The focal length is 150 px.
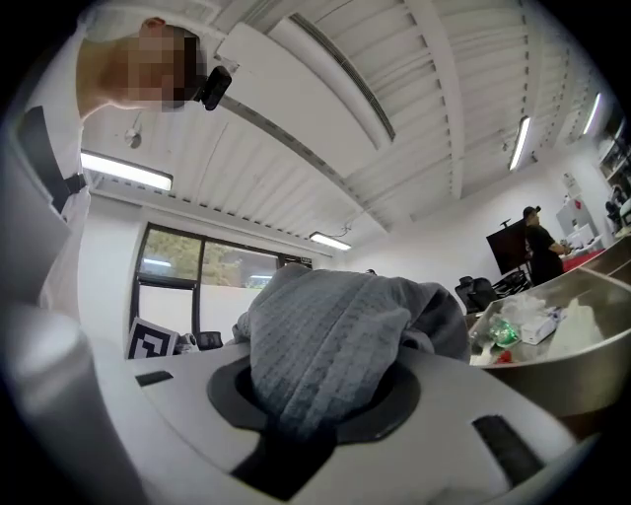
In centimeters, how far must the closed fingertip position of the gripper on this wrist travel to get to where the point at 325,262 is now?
391.7

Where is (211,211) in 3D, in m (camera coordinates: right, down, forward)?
(-1.712, -0.682, 2.020)

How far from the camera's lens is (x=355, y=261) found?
393.8 cm

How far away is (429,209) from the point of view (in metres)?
2.884

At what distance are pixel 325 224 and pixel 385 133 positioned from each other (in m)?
2.067

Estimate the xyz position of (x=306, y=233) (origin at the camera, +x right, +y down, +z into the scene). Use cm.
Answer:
(-27.5, -46.2, 324.4)

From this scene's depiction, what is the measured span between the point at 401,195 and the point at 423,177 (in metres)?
0.528

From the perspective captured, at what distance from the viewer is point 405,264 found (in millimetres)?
3084

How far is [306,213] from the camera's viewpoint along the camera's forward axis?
8.542 feet

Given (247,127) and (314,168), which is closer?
(247,127)

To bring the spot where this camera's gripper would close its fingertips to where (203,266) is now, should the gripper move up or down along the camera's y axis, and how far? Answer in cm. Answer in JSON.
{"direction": "down", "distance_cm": 15.4}

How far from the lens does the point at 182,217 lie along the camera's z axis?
173.9 centimetres

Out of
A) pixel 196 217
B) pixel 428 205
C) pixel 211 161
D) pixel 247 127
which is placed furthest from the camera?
pixel 428 205

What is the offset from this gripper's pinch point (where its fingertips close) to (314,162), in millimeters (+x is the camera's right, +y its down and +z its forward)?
(-47, -1157, 1503)

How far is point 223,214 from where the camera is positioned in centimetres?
216.7

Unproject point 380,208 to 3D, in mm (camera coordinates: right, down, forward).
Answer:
(1238, -918, 2786)

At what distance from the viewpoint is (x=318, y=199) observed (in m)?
2.332

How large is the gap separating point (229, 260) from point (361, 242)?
122.97 inches

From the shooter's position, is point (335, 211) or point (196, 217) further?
point (335, 211)

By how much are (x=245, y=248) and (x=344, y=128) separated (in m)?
2.576

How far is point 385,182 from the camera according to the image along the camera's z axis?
2155 millimetres

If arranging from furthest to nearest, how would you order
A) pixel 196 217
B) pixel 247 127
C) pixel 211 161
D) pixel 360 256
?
pixel 360 256, pixel 196 217, pixel 211 161, pixel 247 127

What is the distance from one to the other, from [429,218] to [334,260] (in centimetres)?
264.6

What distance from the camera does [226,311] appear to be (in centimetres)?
211.9

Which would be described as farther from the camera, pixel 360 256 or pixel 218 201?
pixel 360 256

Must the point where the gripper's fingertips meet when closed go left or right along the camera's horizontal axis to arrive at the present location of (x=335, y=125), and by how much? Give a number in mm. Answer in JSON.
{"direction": "right", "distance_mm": 154}

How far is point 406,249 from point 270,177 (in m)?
3.126
